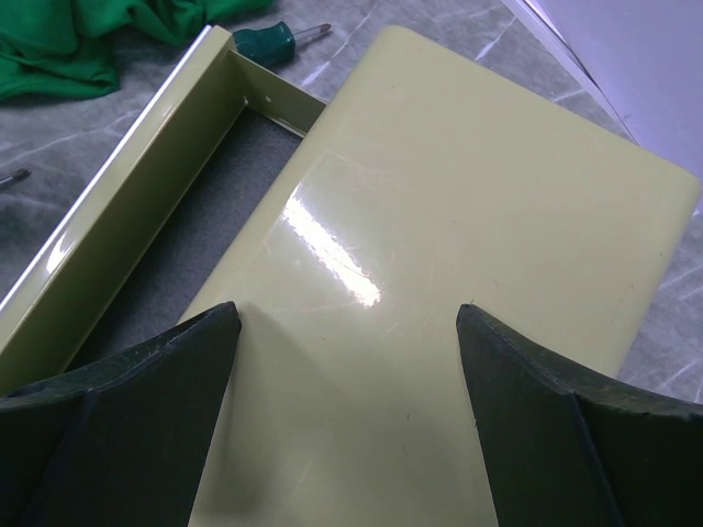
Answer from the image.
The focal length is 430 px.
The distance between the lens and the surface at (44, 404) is 6.2 cm.
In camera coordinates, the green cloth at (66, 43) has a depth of 31.0 cm.
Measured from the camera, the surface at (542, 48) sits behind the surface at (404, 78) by 22.2 cm.
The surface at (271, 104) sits 25.8 cm from the camera.
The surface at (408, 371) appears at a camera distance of 14.7 cm.
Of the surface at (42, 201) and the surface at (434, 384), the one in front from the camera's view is the surface at (434, 384).
